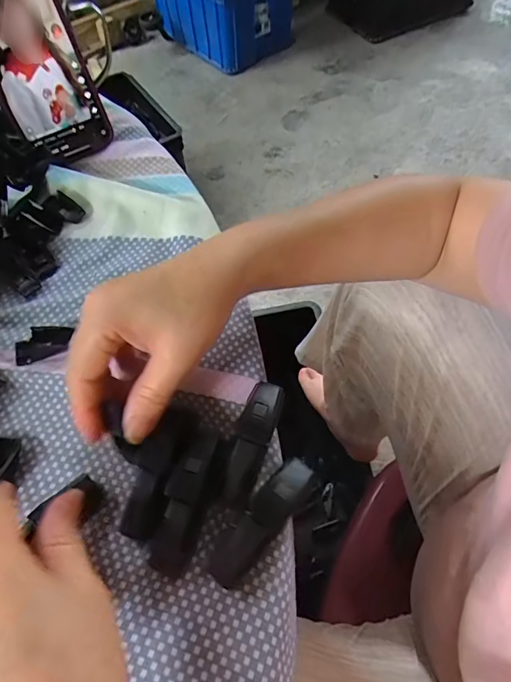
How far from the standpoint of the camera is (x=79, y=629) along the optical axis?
0.15 meters

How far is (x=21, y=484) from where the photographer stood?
0.807 feet

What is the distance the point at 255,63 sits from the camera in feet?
6.95

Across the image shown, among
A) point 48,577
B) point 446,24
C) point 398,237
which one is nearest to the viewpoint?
point 48,577

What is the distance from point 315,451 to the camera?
1.02 metres

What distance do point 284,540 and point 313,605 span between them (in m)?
0.79

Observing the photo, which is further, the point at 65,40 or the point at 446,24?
the point at 446,24

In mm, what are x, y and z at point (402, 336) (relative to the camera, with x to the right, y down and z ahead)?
(131, -4, 382)

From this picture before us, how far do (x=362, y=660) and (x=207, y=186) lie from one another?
156.2cm

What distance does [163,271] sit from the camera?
0.21 m

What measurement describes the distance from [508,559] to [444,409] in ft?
0.55

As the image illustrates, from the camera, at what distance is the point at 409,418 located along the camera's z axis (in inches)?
16.38

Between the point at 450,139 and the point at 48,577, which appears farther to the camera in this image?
the point at 450,139

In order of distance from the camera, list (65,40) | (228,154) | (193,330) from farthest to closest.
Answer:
(228,154) → (65,40) → (193,330)

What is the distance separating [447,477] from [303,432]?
604 millimetres

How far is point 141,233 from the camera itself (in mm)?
340

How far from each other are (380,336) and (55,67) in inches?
14.28

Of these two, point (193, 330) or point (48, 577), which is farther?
point (193, 330)

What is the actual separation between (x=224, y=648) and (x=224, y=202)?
1585mm

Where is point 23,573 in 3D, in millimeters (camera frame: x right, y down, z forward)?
(-84, 85, 156)

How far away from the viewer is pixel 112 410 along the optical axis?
0.23 meters

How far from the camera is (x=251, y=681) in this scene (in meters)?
0.20

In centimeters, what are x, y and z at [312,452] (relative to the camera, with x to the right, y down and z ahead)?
(13.5, 26.6, 102.3)
